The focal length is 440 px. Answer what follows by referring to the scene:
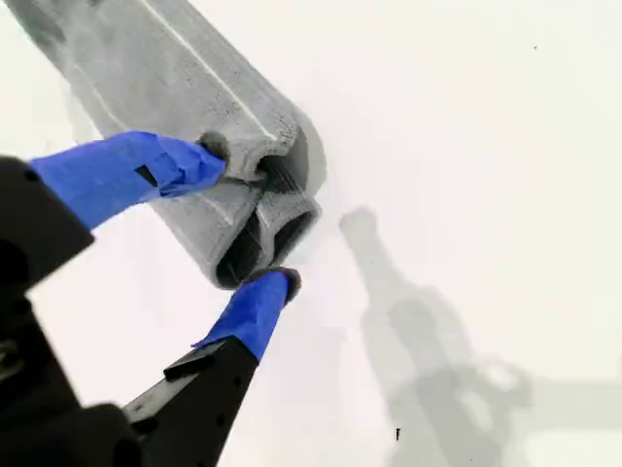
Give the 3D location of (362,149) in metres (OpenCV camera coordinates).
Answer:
(0.021, -0.036, 0.189)

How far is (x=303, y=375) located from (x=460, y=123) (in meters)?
0.142

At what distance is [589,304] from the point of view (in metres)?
0.145

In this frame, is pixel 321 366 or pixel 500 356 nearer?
pixel 500 356

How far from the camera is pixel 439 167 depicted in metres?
0.171

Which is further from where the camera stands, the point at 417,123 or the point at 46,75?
the point at 46,75

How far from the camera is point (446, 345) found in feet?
0.586

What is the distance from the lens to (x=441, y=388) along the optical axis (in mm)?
182

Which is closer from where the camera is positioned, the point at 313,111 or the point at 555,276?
the point at 555,276

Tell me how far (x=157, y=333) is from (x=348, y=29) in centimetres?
22.3

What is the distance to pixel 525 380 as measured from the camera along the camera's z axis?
6.30 inches

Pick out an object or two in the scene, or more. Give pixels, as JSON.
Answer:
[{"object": "towel", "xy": [166, 77]}]

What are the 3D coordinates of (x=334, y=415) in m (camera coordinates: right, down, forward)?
(0.010, 0.089, 0.215)

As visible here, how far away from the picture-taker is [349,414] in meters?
0.210

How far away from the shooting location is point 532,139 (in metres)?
0.149

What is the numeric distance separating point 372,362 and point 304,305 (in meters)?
0.042

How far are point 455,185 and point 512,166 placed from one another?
21 millimetres

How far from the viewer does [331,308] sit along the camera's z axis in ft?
0.684
